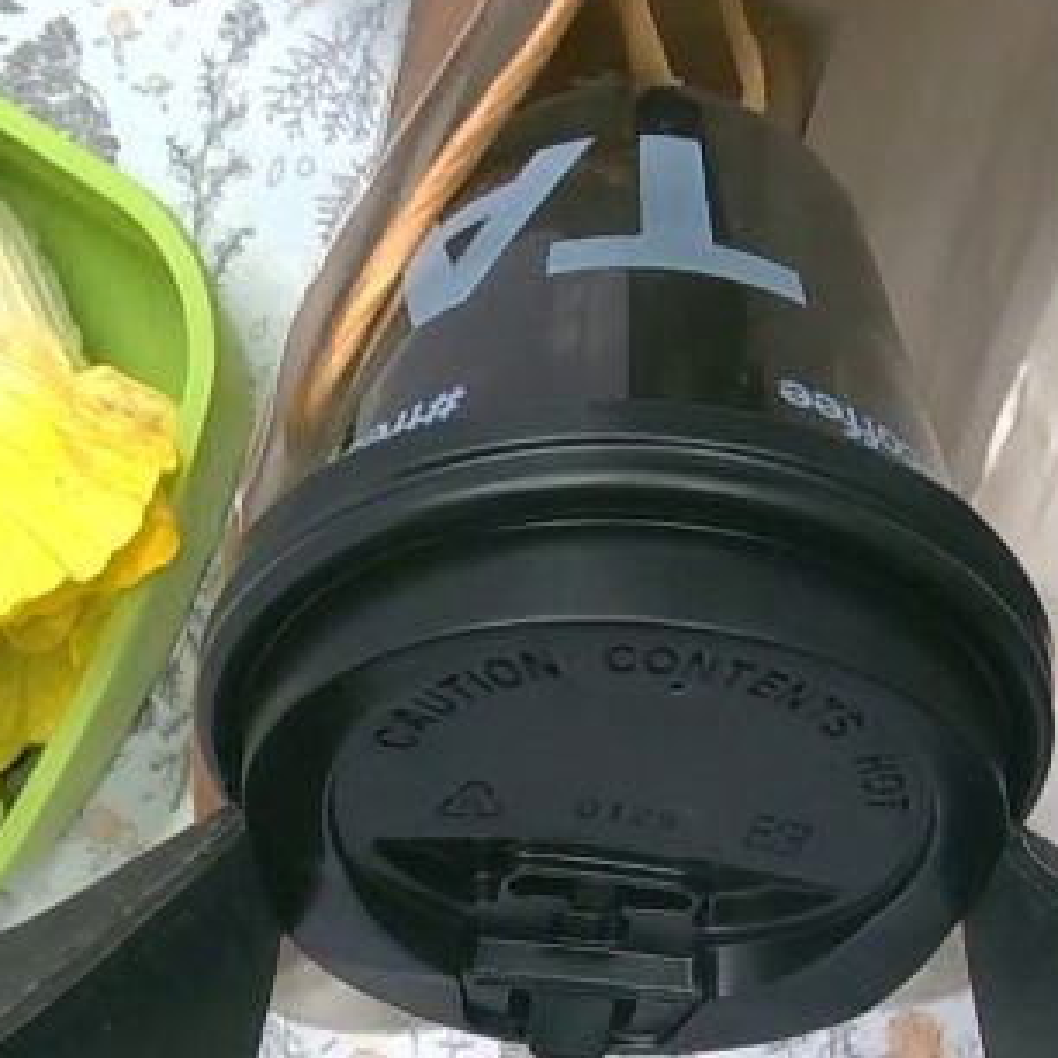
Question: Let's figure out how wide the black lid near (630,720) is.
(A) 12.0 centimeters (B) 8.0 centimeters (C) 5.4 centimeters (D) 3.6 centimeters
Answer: B

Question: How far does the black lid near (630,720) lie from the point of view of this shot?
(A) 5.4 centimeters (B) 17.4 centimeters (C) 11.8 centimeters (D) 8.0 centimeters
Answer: C

